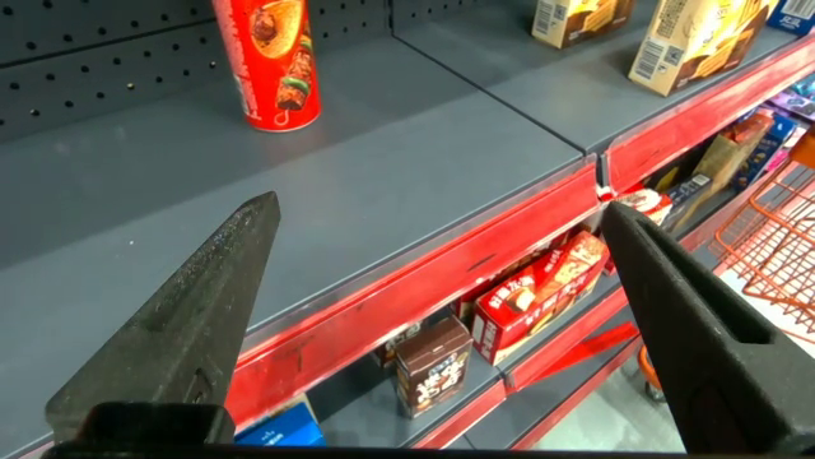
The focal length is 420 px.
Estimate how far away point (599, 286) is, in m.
0.73
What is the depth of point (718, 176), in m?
0.78
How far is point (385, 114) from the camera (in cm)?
36.8
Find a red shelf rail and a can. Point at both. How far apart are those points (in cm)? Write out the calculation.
Red shelf rail: at (650, 145), depth ≈ 35.8 cm
Can: at (264, 26), depth ≈ 28.7 cm
Difference across the image ≈ 31.4 cm
Depth difference = 35.8 − 28.7 = 7.1 cm
Distance = √(difference across the image² + depth difference²) = √(31.4² + 7.1²) = 32.2 cm
